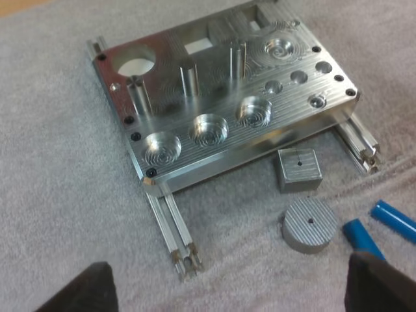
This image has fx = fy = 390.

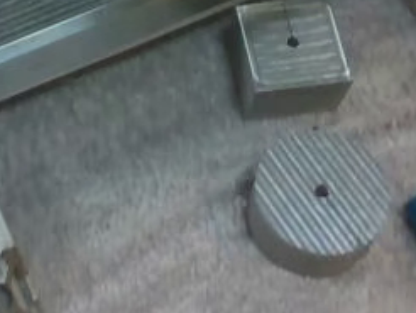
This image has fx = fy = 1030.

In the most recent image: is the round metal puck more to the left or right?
right
